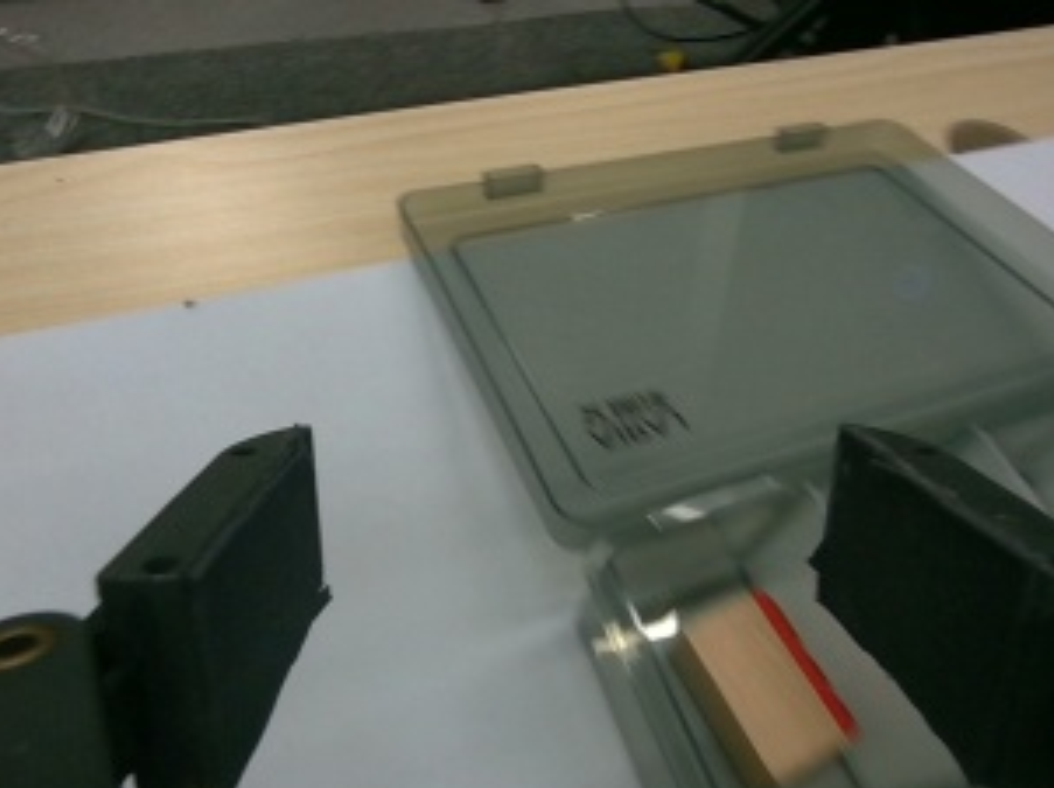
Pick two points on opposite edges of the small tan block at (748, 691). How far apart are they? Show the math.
Actual size ≈ 2.6 cm
Endpoints: (707, 716), (809, 655)
Size in the image = sqrt((809 - 707)^2 + (716 - 655)^2) = 119 px
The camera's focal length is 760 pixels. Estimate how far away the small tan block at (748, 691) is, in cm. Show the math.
Depth = focal length * actual size / size in the image = 760 * 2.6 / 119 = 16.6 cm
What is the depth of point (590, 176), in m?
0.269
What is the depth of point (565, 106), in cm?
32.7
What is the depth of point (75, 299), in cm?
23.9
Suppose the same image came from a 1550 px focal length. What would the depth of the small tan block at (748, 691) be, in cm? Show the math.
Depth = focal length * actual size / size in the image = 1550 * 2.6 / 119 = 33.9 cm
